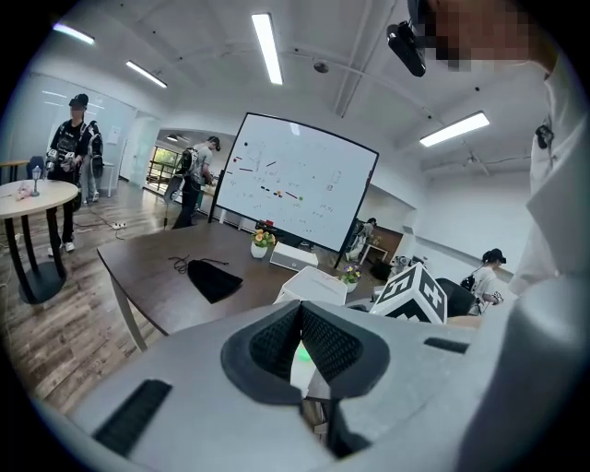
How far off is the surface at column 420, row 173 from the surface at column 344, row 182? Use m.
3.624 m
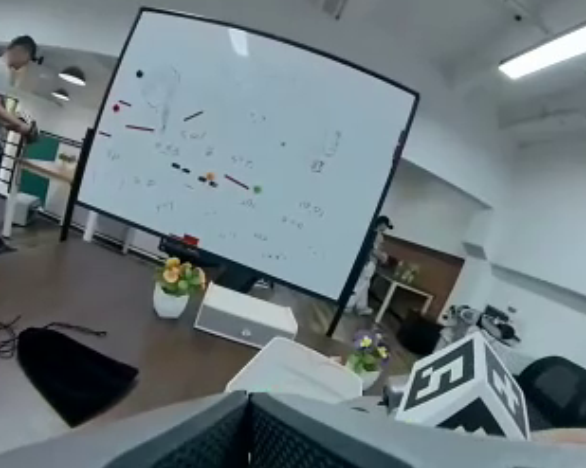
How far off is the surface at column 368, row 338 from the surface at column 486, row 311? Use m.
3.027 m
